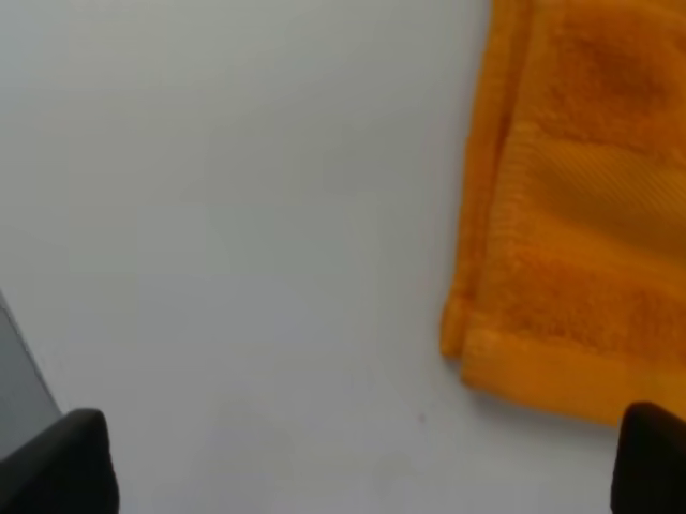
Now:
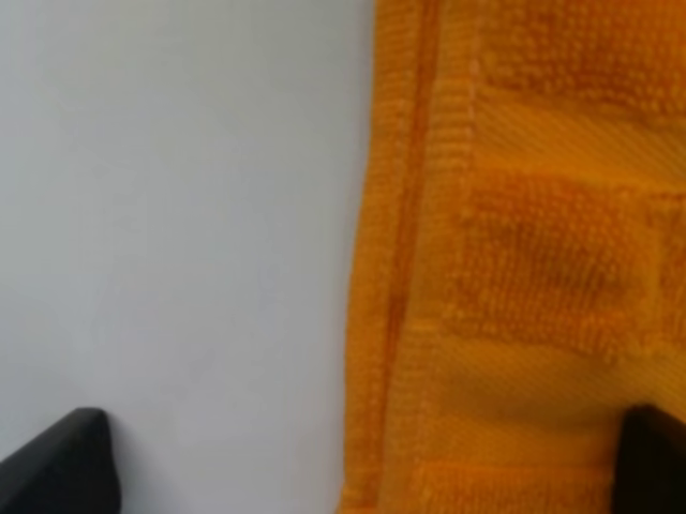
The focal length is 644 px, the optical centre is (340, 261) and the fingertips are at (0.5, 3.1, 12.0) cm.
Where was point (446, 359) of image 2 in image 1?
[539, 156]
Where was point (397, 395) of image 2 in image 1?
[500, 186]
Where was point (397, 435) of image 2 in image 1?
[497, 219]
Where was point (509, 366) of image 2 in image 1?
[585, 163]
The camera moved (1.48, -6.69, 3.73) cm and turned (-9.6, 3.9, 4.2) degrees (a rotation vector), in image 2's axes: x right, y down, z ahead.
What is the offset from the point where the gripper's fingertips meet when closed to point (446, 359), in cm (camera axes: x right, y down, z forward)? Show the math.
In image 1: (539, 156)
Lens distortion: small
With the camera's turn undone = (539, 156) rotated by (9.6, -3.9, -4.2) degrees = (487, 31)
Parallax in y = 31 − 359 = -328 px
Pixels from centre = 31 − 261 = -230 px
Depth = (focal length × move down − pixels from centre × move ahead) / parallax = (644 × (-6.69) − (-230) × 3.73) / (-328) = (-4308.36 − (-857.9)) / (-328) = -3450.46 / (-328) = 10.5 cm
Right of the camera = (x − centre x) × depth / focal length = (446 − 340) × 10.5 / 644 = 1.7 cm
Down from the camera = (y − centre y) × depth / focal length = (359 − 261) × 10.5 / 644 = 1.6 cm
Offset = (right, down, depth) − fingertips = (1.7, 1.6, 10.5) − (0.5, 3.1, 12.0) = (1.2, -1.5, -1.5) cm
Between the fingers? no
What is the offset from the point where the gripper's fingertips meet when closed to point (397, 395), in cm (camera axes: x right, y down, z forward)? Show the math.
In image 1: (500, 186)
Lens distortion: small
With the camera's turn undone = (500, 186) rotated by (9.6, -3.9, -4.2) degrees = (449, 65)
Parallax in y = 65 − 395 = -330 px
Pixels from centre = 65 − 261 = -196 px
Depth = (focal length × move down − pixels from centre × move ahead) / parallax = (644 × (-6.69) − (-196) × 3.73) / (-330) = (-4308.36 − (-731.08)) / (-330) = -3577.28 / (-330) = 10.8 cm
Right of the camera = (x − centre x) × depth / focal length = (397 − 340) × 10.8 / 644 = 1.0 cm
Down from the camera = (y − centre y) × depth / focal length = (395 − 261) × 10.8 / 644 = 2.2 cm
Offset = (right, down, depth) − fingertips = (1.0, 2.2, 10.8) − (0.5, 3.1, 12.0) = (0.5, -0.9, -1.2) cm
Between the fingers? maybe
